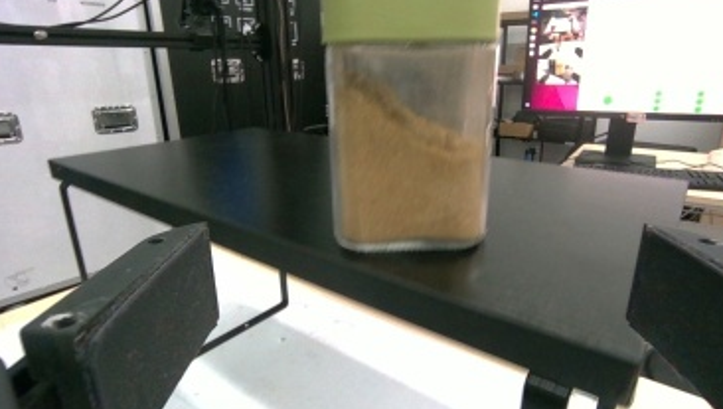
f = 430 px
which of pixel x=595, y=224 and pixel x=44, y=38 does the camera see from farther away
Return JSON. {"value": "pixel x=44, y=38"}
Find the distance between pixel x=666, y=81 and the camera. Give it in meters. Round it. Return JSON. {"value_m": 1.16}
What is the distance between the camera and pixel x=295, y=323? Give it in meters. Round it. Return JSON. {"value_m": 0.49}
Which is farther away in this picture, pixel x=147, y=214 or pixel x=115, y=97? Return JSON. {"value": "pixel x=115, y=97"}
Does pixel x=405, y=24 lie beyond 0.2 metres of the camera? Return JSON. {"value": false}
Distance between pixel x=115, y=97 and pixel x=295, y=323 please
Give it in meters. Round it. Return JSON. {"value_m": 1.65}
